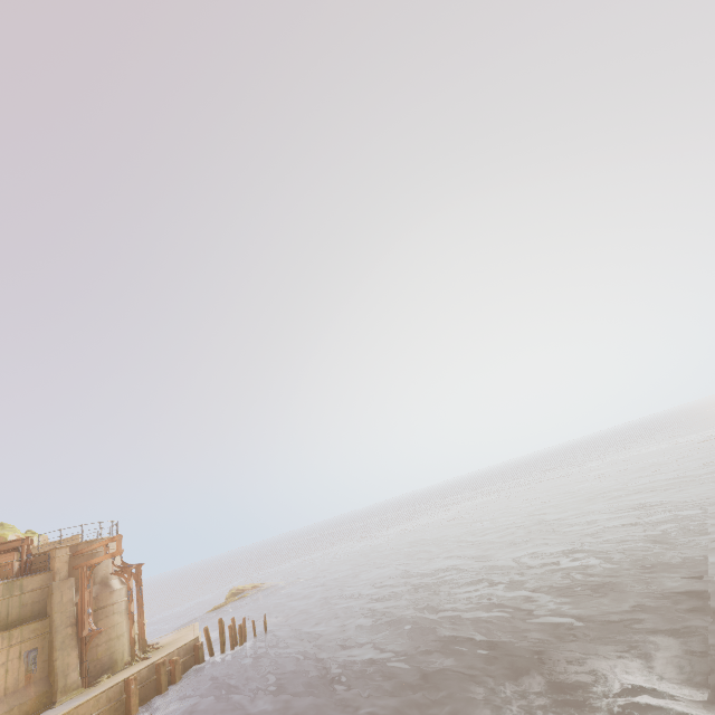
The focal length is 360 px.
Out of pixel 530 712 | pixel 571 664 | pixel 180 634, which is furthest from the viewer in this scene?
pixel 180 634

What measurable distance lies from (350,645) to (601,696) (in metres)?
13.8

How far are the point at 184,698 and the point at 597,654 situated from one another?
21.2 metres

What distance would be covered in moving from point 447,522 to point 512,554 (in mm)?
35957

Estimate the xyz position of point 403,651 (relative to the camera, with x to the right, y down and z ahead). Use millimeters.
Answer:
(2178, 13831, 16797)

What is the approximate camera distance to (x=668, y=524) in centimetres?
2273

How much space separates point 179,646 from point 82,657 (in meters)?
4.68

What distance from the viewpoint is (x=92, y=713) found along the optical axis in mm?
16141

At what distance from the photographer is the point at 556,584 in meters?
18.9

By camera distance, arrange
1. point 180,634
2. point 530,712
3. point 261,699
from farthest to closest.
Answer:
point 180,634 > point 261,699 > point 530,712

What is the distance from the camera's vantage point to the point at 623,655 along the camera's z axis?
11.4m

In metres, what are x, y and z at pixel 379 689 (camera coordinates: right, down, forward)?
(0.86, 13.15, 14.14)

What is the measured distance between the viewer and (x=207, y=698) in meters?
18.8

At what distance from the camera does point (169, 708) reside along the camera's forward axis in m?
18.6

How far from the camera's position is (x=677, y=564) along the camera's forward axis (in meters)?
16.6

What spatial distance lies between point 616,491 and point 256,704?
40.8m

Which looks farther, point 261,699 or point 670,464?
point 670,464

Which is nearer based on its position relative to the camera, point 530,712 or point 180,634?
point 530,712

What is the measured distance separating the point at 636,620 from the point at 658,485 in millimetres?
29839

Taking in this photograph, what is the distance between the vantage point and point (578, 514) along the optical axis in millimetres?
34125

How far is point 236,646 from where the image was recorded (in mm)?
23016

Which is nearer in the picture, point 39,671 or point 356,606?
point 39,671

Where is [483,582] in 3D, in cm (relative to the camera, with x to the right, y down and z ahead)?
(813, 1456, 2312)
